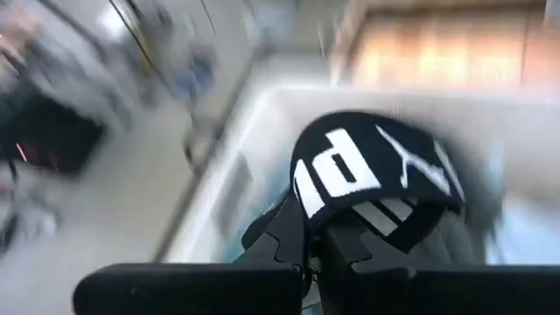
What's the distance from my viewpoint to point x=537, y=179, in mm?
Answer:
269 millimeters
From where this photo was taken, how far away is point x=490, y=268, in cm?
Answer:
3.5 centimeters
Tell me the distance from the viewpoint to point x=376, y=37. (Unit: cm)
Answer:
59.5 centimeters
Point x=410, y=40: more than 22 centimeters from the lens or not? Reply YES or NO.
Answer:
YES
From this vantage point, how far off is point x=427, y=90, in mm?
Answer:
257 millimeters
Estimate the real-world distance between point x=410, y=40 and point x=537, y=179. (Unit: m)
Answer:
0.381 meters
